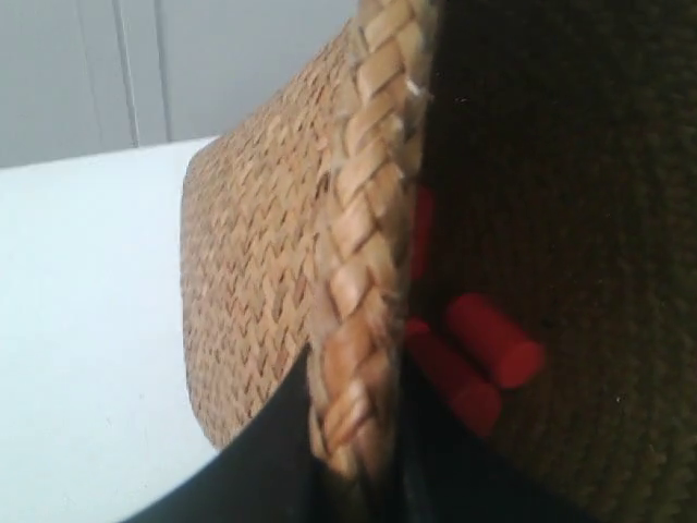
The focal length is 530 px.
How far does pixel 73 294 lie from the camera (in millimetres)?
481

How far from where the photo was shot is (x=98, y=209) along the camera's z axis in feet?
1.904

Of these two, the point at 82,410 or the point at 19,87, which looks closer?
the point at 82,410

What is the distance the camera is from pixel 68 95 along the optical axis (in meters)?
0.717

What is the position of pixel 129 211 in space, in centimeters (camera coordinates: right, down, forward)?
(-23.6, -2.8, 58.6)

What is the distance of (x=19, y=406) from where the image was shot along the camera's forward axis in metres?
0.392

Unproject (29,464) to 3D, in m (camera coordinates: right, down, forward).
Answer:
(-0.211, 0.152, 0.361)

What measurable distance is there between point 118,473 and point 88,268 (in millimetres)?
213

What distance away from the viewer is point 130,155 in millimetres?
672

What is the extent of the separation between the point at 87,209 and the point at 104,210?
0.016 meters

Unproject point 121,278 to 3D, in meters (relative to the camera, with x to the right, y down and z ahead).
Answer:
(-0.211, 0.038, 0.505)

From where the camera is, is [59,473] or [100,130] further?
[100,130]

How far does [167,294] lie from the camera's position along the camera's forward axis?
1.630 feet

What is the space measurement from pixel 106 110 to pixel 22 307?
0.372 metres

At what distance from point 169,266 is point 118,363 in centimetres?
12.0

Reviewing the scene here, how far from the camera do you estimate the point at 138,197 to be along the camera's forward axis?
608 millimetres

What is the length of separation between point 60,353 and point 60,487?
114mm

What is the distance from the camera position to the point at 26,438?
1.227ft

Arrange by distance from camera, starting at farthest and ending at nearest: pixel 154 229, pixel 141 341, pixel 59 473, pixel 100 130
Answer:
pixel 100 130 > pixel 154 229 > pixel 141 341 > pixel 59 473

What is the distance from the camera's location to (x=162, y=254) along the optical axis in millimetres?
540

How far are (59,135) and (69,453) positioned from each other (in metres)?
0.504

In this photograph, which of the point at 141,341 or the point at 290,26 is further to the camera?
the point at 290,26

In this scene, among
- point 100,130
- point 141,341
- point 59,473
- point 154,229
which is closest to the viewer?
point 59,473
